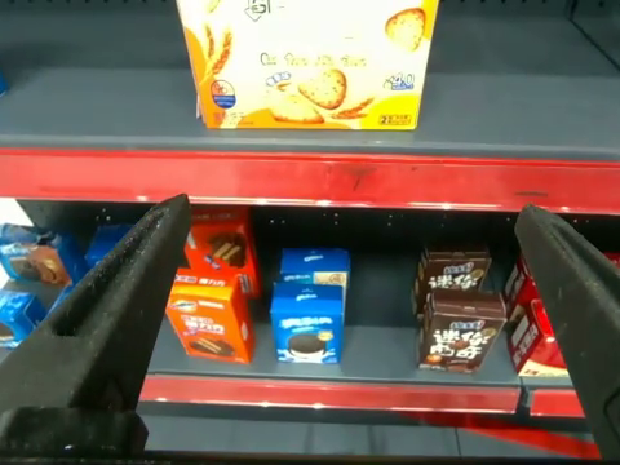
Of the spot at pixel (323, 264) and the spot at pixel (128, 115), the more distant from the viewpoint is the spot at pixel (323, 264).
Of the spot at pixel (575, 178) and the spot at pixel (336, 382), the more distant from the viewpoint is the spot at pixel (336, 382).
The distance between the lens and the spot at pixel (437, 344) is 59.8 centimeters.
